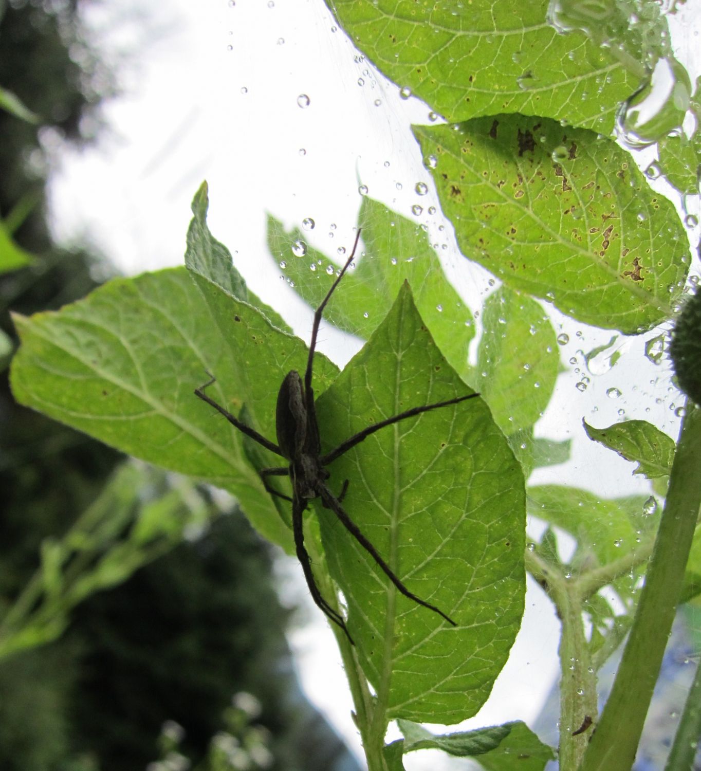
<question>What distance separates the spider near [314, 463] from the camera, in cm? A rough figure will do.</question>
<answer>12 cm</answer>
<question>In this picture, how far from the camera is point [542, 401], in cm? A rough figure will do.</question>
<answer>12 cm</answer>
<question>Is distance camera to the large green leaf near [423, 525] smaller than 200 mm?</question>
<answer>yes</answer>
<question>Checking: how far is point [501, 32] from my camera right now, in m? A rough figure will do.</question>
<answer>0.11 m</answer>
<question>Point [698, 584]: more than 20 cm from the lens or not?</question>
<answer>no</answer>
